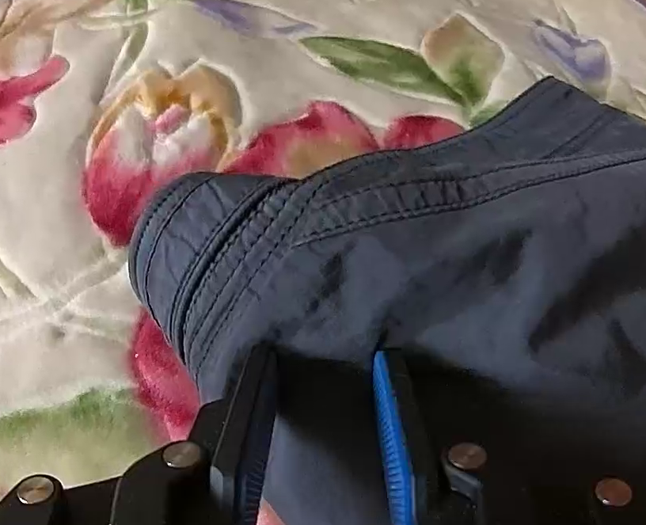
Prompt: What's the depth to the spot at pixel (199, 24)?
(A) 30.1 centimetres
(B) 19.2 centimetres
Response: A

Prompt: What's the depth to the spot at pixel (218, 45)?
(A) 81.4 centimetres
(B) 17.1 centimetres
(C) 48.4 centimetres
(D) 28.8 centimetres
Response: D

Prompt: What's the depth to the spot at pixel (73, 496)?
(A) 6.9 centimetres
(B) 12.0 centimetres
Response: A

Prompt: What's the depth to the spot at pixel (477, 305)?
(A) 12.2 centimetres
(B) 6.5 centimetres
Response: A

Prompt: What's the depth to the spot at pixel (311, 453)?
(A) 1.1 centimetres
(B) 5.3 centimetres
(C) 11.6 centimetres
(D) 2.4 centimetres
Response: C

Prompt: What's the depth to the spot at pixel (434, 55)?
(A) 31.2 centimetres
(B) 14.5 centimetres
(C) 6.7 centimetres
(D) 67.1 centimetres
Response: A

